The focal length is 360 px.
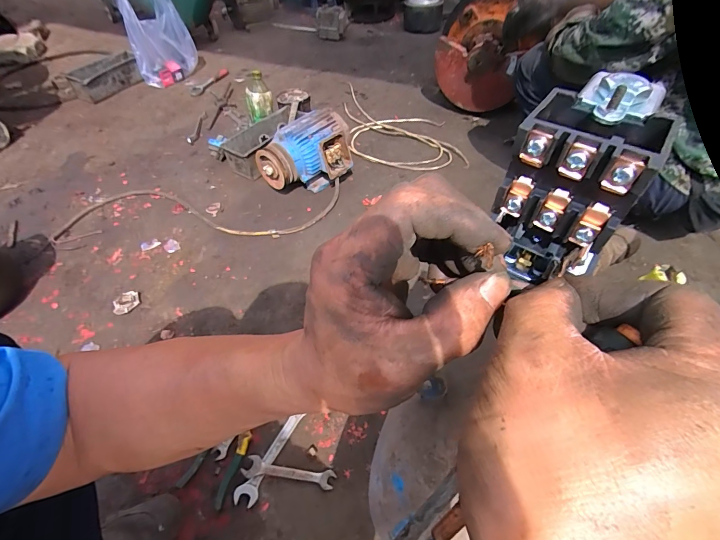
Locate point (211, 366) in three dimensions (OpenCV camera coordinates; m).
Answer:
(-0.091, 0.060, 0.219)

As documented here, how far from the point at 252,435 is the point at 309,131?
0.78 m

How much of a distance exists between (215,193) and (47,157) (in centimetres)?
71.0

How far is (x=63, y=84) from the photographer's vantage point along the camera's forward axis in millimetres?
1629

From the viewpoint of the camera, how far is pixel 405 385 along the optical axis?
14.4 cm

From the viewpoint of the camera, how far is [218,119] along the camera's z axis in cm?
143.0

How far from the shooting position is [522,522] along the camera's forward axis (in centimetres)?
8.6

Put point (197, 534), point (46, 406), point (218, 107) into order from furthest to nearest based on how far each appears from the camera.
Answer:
1. point (218, 107)
2. point (197, 534)
3. point (46, 406)

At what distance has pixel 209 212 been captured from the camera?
104.2 cm

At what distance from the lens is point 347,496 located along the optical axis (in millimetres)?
571

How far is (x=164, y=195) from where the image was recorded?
1.10 meters

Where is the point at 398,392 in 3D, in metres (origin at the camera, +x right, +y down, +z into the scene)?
(0.016, 0.051, 0.148)

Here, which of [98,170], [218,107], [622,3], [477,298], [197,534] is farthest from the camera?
[218,107]

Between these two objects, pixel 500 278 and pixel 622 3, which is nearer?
pixel 500 278

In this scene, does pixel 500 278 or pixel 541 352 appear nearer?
pixel 541 352

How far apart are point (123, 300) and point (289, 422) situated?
49.4 cm

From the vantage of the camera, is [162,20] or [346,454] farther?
[162,20]

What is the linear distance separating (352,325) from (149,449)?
20.1 cm

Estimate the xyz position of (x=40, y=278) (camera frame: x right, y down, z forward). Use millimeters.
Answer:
(-788, 21, 878)

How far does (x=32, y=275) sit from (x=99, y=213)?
0.24 meters

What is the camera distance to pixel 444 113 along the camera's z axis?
1.51 metres

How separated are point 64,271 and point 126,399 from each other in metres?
0.89

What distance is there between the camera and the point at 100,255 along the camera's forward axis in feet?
3.08
